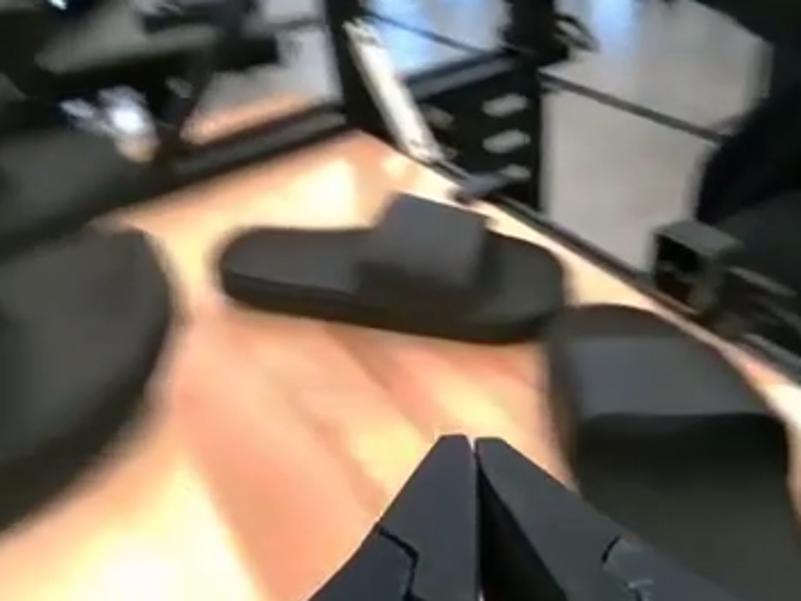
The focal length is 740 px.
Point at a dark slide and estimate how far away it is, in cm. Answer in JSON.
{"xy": [422, 276], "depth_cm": 45.8}
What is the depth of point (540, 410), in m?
0.411
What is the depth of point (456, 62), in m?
0.835
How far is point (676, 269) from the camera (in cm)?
45.2
